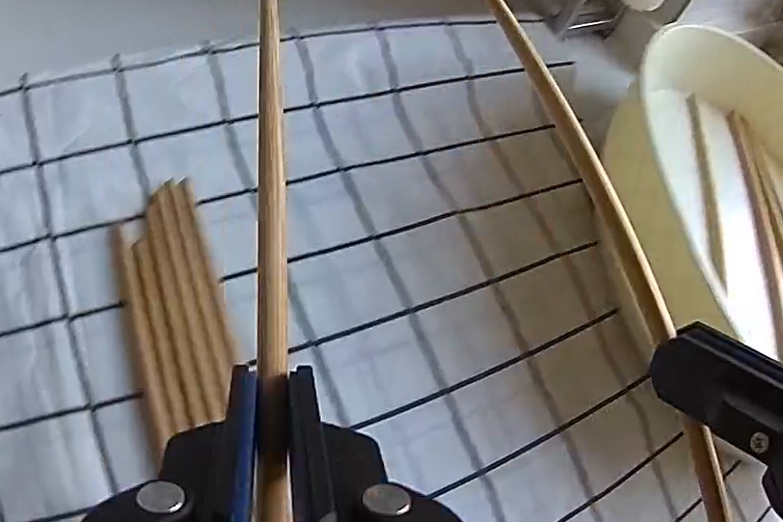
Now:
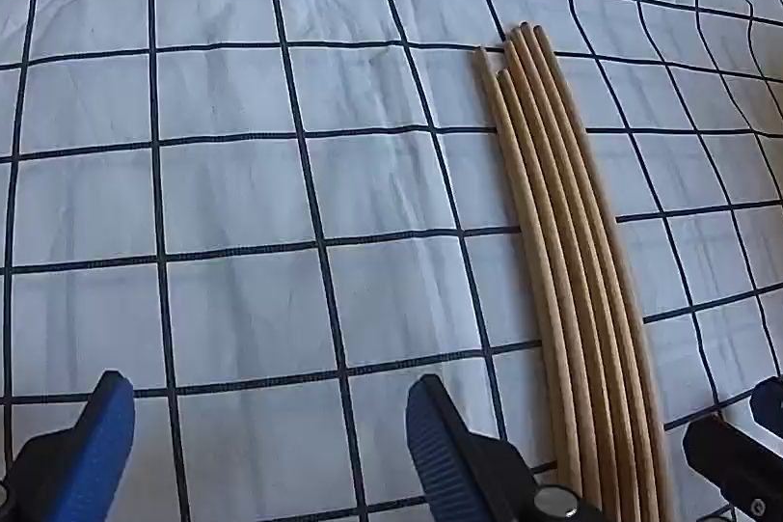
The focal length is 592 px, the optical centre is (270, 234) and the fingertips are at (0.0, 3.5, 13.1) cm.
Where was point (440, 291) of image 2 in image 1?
[70, 460]
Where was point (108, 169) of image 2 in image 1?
out of view
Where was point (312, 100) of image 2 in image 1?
out of view
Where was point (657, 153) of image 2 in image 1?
[316, 278]
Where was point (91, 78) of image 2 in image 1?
out of view
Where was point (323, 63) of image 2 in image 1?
out of view
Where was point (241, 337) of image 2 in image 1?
out of view
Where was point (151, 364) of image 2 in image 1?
out of view
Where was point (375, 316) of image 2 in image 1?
[22, 486]
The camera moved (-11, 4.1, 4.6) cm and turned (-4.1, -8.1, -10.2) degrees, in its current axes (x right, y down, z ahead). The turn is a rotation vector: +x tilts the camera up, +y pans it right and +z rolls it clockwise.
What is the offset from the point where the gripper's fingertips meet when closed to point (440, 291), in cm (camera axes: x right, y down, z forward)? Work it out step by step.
Match in image 1: (70, 460)
Lens distortion: too large to triangulate
Depth by eye ≈ 17.3 cm
Right of the camera = (x - centre x) · depth / focal length = (440 - 270) · 17.3 / 592 = 5.0 cm
Down from the camera = (y - centre y) · depth / focal length = (291 - 234) · 17.3 / 592 = 1.7 cm
From the fingertips = (right, down, depth) - fingertips = (5.0, 1.7, 17.3) - (0.0, 3.5, 13.1) = (5.0, -1.8, 4.2) cm
Would closing now pinch that exact spot? no
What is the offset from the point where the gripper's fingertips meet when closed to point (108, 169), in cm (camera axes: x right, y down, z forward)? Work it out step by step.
Match in image 1: out of view, so can't triangulate
Depth by eye ≈ 18.1 cm
Right of the camera ≈ -5.1 cm
Down from the camera ≈ -2.1 cm
From the fingertips = (right, down, depth) - fingertips = (-5.1, -2.1, 18.1) - (0.0, 3.5, 13.1) = (-5.1, -5.6, 5.0) cm
Would closing now pinch that exact spot? no
